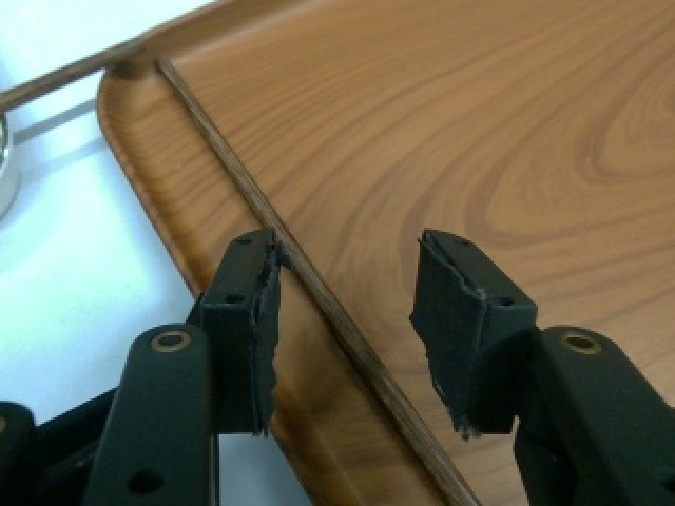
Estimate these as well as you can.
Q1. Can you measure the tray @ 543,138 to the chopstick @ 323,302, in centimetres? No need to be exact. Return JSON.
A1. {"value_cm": 9}

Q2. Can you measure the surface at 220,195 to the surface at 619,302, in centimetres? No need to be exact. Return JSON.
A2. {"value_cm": 12}

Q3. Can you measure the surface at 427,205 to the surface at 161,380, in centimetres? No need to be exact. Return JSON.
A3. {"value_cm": 10}

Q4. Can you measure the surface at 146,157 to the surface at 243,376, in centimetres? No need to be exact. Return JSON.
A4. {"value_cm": 10}

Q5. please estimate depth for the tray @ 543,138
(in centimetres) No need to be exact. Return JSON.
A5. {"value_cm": 16}

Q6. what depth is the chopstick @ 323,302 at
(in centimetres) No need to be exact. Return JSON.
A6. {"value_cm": 13}

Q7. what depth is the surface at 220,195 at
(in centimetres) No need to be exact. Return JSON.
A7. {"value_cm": 14}

